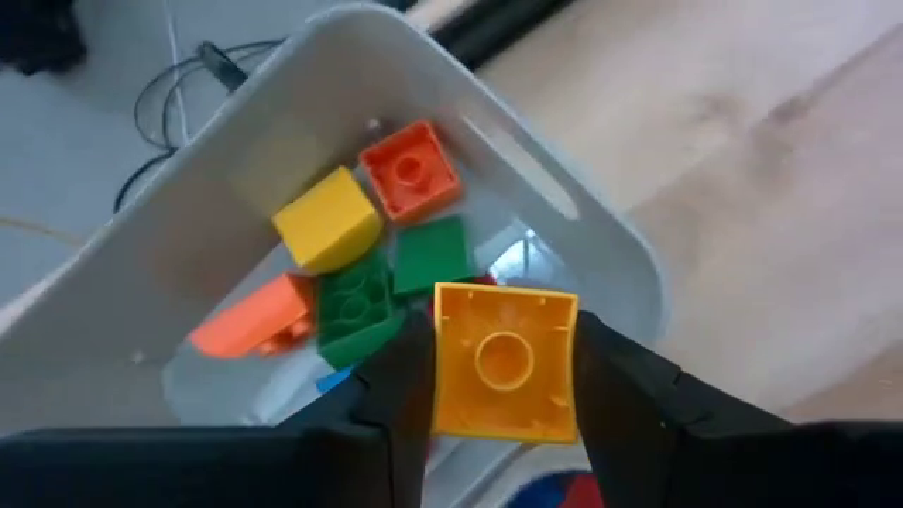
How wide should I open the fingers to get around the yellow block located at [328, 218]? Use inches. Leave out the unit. 1.5
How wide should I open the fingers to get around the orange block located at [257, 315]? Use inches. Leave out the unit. 1.0
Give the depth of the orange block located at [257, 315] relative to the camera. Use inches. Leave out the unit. 7.2
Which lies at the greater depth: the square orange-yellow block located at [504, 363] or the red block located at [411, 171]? red block
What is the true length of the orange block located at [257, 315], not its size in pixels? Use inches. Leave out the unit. 1.9
